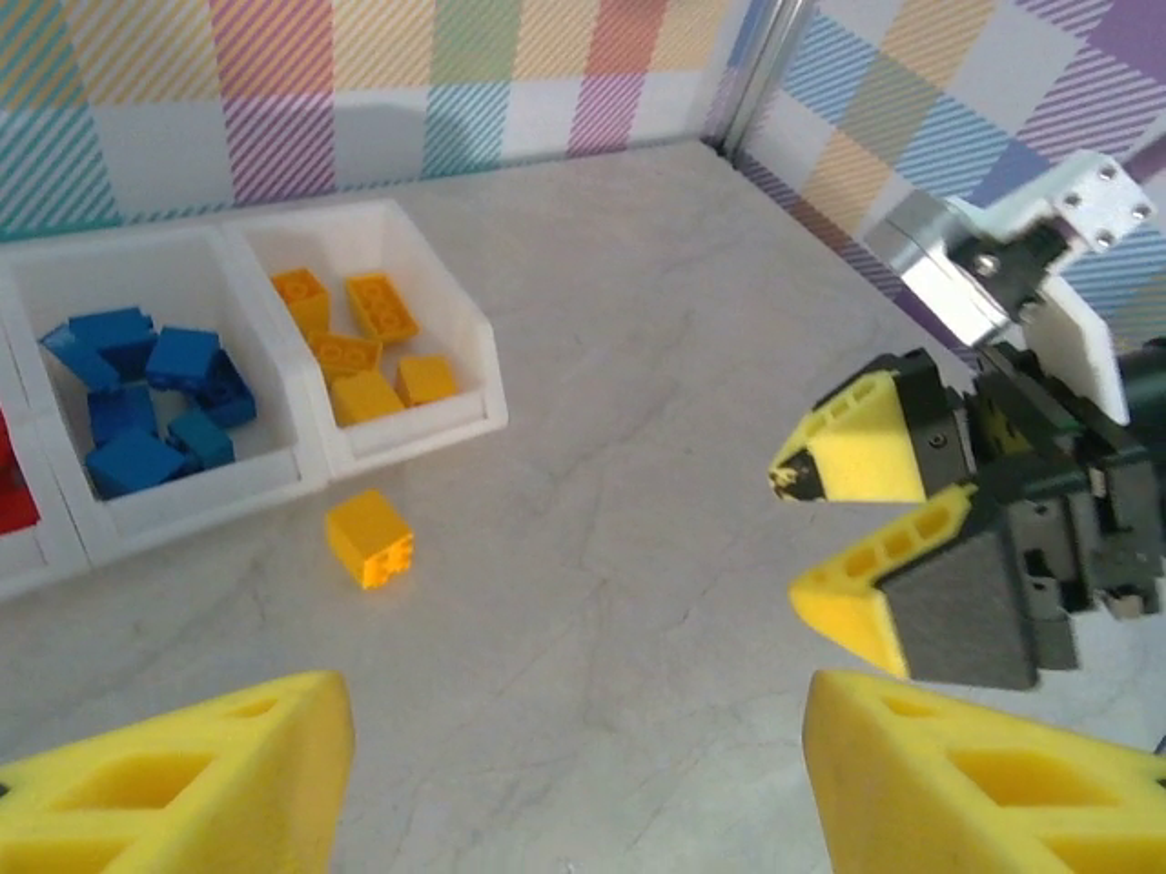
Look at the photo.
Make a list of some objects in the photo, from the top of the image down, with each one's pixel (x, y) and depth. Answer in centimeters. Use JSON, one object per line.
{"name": "white plastic bin", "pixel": [339, 241], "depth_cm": 49.9}
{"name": "white plastic bin", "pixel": [183, 277], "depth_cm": 44.7}
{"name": "yellow toy brick", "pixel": [306, 299], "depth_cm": 47.0}
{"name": "yellow toy brick", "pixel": [378, 308], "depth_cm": 51.8}
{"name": "blue toy brick", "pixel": [126, 337], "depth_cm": 42.7}
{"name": "yellow toy brick", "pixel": [337, 355], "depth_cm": 47.5}
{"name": "blue toy brick", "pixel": [79, 357], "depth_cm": 38.8}
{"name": "blue toy brick", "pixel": [179, 359], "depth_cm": 41.8}
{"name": "yellow toy brick", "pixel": [425, 379], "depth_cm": 46.7}
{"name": "yellow toy brick", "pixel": [359, 397], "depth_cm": 44.3}
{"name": "blue toy brick", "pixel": [228, 401], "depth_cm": 43.4}
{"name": "blue toy brick", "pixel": [112, 414], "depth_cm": 40.8}
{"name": "blue toy brick", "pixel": [194, 434], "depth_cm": 39.8}
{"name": "blue toy brick", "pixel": [133, 461], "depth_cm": 37.8}
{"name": "yellow toy brick", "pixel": [365, 532], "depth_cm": 38.9}
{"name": "white plastic bin", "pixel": [51, 550], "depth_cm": 33.3}

